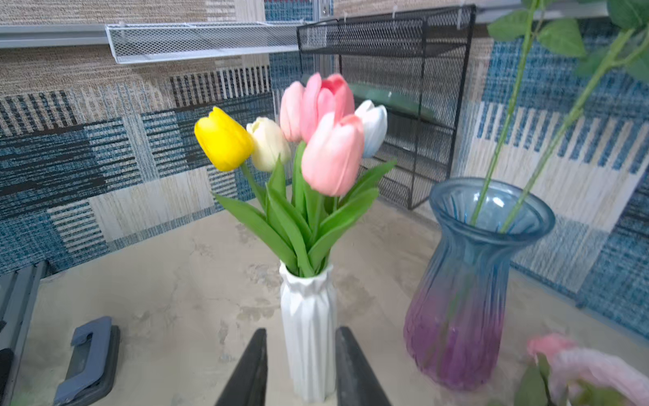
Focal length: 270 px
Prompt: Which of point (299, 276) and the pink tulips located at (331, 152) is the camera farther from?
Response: point (299, 276)

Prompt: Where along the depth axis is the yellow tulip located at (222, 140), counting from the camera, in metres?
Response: 0.192

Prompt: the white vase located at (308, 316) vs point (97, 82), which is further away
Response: point (97, 82)

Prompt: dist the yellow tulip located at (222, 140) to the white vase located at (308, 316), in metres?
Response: 0.171

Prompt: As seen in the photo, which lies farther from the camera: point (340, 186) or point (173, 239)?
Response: point (173, 239)

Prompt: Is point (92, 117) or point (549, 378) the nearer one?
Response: point (549, 378)

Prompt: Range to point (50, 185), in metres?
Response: 0.501

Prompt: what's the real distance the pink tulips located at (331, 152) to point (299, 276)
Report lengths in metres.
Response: 0.151

